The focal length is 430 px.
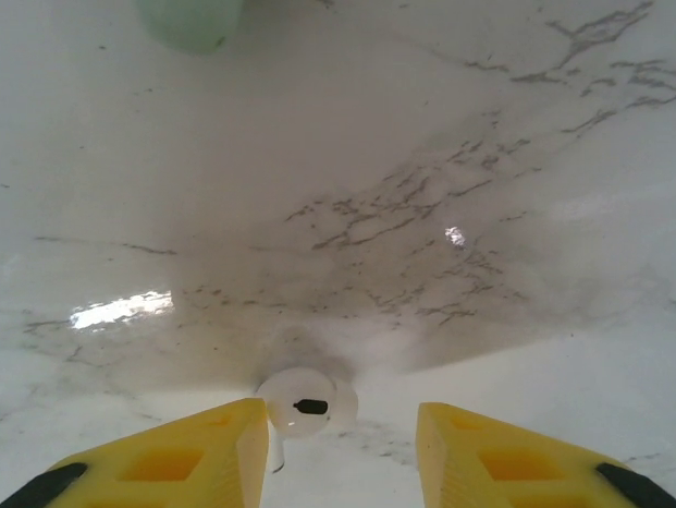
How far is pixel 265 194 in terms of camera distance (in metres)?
0.080

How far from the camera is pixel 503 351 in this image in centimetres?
10.4

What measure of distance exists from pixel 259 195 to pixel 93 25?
36mm

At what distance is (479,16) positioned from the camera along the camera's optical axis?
0.231ft

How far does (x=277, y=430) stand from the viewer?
0.310 feet

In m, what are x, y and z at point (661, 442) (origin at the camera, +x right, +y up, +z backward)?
(0.096, -0.056, -0.126)

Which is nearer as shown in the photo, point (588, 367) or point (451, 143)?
point (451, 143)

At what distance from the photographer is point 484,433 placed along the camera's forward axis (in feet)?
0.241

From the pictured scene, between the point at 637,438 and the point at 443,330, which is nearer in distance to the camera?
the point at 443,330

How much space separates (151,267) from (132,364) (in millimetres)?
26

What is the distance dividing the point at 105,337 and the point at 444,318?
74mm

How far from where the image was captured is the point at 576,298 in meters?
0.099

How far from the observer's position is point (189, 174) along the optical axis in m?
0.077

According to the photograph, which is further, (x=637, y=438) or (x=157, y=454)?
(x=637, y=438)

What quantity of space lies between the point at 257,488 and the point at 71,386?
48mm

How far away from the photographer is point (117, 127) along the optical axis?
73mm

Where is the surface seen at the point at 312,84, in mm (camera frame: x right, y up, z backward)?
(-4, 29, -73)
